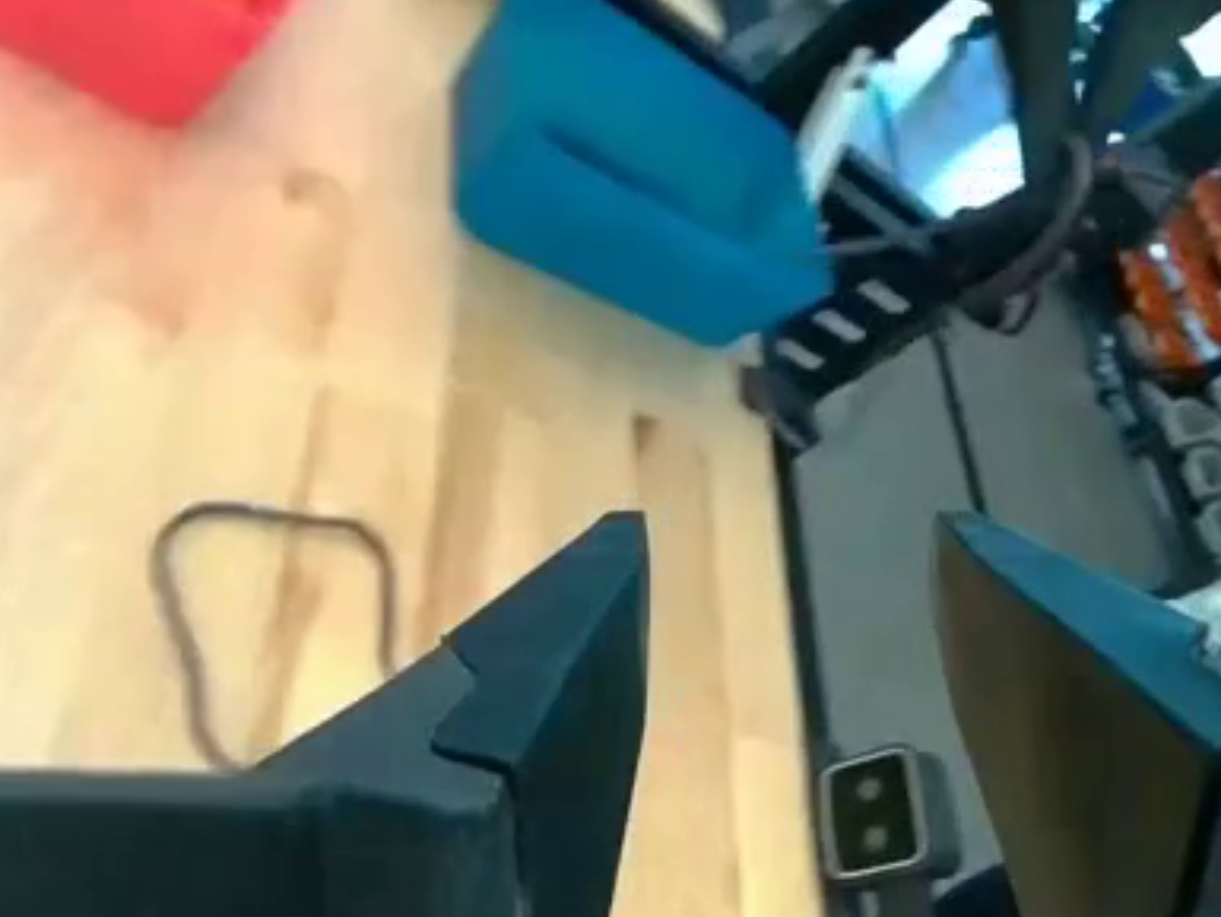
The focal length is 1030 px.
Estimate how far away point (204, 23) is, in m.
0.324
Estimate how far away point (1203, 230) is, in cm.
361.9
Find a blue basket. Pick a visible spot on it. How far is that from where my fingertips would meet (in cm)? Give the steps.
Where the fingertips would meet: at (792, 574), depth ~ 11.0 cm
Blue basket: at (594, 103), depth ~ 53.4 cm
Forward = object depth - fingertip depth = 53.4 - 11.0 = 42.4 cm
Right of the fingertips ~ -6.3 cm
Down from the fingertips ~ -17.0 cm
Distance = sqrt(forward**2 + right**2 + down**2) = sqrt(42.4**2 + (-6.3)**2 + (-17.0)**2) = 46.1 cm
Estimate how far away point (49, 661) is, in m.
0.256
